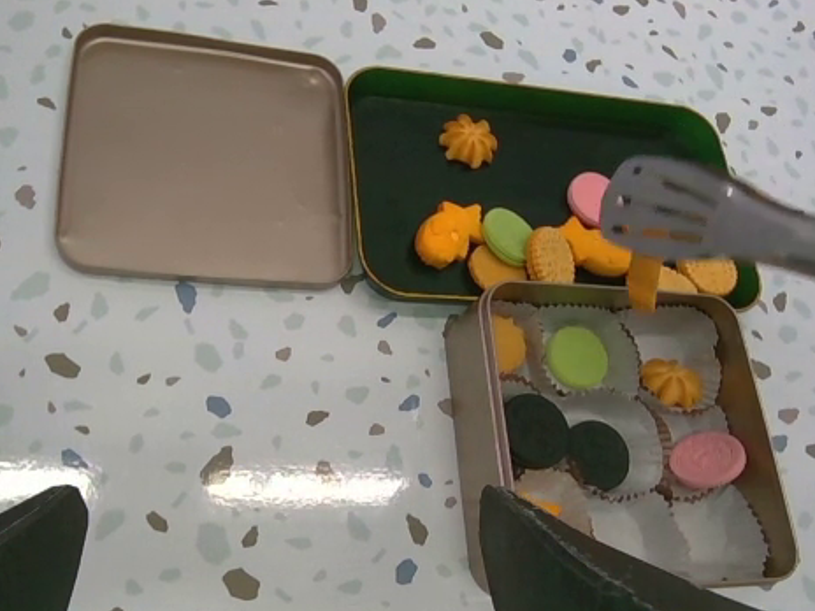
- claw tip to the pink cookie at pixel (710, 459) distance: 38.9 centimetres
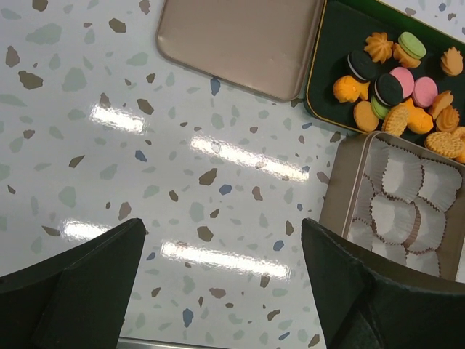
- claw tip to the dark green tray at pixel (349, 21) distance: 37.8 centimetres
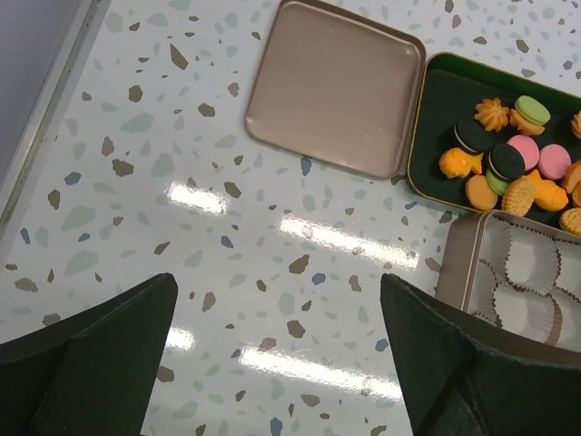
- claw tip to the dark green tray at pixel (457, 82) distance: 40.9 centimetres
